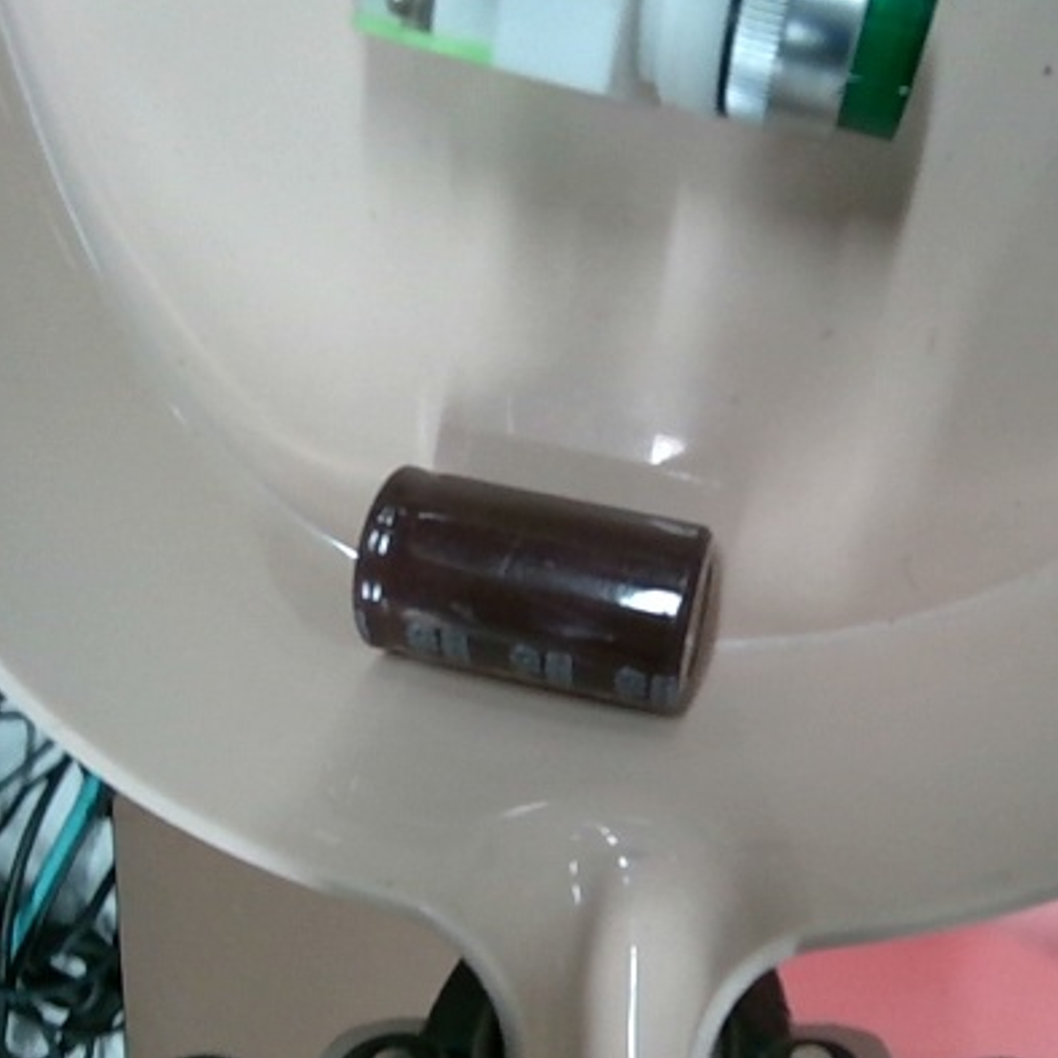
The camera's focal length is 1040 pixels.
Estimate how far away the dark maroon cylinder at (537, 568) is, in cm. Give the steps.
Real span ~ 3.1 cm
Opposite edges: (513, 681), (554, 497)
Span in pixels = sqrt((554 - 513)**2 + (681 - 497)**2) = 189 px
Distance from the camera = focal length * real span / span in pixels = 1040 * 3.1 / 189 = 17.1 cm
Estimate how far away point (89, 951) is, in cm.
56.3
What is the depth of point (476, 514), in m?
0.171
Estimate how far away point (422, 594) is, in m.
0.169
